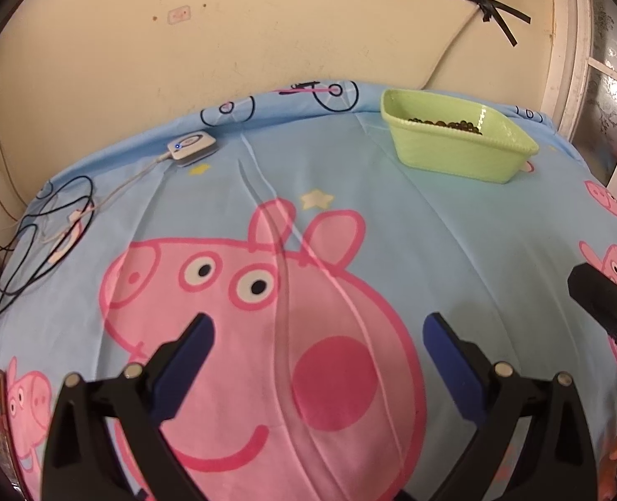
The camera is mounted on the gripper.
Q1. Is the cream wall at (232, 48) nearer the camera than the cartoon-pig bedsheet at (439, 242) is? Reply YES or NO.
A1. NO

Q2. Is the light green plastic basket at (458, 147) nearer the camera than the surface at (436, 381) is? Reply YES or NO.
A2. NO

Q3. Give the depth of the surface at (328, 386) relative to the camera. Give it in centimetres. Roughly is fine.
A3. 11 centimetres from the camera.

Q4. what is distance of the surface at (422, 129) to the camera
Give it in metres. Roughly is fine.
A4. Maybe 0.19 metres.

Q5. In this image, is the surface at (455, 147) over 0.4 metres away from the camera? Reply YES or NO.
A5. NO

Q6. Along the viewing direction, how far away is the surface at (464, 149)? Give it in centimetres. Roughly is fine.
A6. 19 centimetres from the camera.

